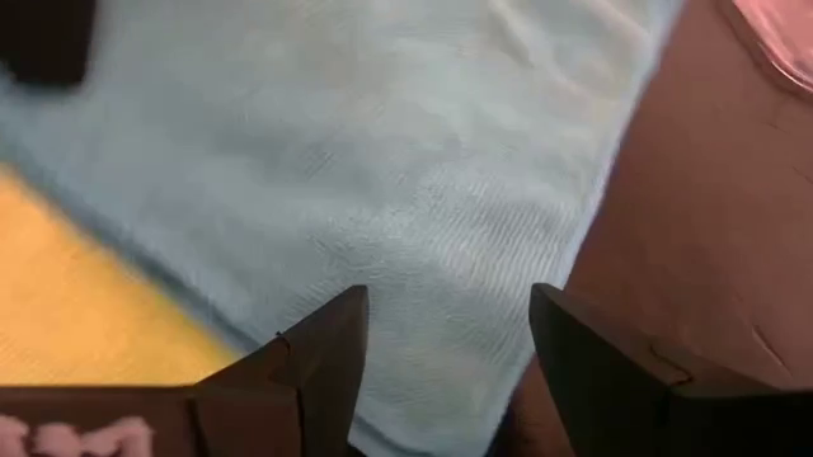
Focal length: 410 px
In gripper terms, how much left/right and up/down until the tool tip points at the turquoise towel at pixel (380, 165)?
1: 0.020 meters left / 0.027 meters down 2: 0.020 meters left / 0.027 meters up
2
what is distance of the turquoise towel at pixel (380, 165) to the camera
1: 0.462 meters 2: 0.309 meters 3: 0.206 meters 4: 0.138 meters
4
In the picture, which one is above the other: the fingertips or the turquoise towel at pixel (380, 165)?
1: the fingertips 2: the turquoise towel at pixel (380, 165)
2
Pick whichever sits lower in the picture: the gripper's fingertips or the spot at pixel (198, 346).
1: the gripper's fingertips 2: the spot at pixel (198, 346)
2
